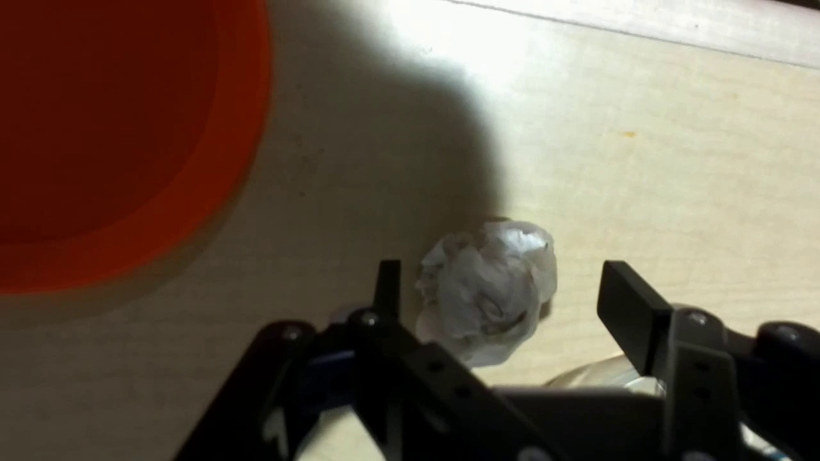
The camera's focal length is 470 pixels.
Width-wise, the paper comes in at 0.054 metres.
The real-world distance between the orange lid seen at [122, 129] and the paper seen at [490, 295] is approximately 0.133 metres.
